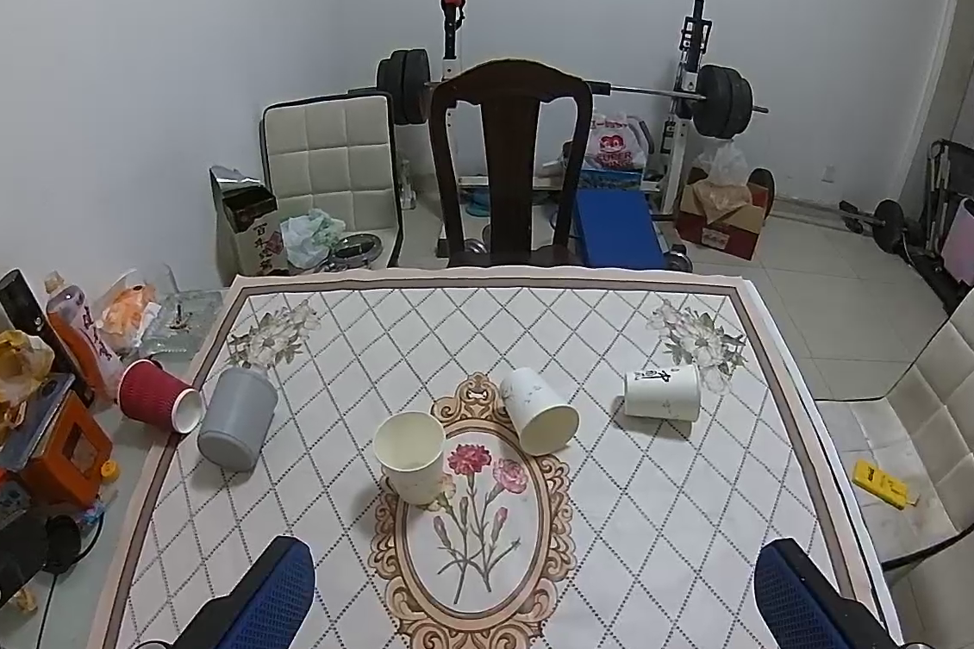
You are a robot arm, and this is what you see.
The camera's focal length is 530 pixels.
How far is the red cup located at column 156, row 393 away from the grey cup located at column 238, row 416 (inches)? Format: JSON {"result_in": 6.1}
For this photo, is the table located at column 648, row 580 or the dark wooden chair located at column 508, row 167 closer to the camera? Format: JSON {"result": "table"}
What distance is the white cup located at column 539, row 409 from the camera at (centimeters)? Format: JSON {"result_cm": 57.6}
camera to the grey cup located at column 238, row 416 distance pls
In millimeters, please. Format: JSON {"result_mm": 549}
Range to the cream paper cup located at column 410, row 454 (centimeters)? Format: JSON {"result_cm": 52.9}
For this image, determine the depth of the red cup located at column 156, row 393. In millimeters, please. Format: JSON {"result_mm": 570}
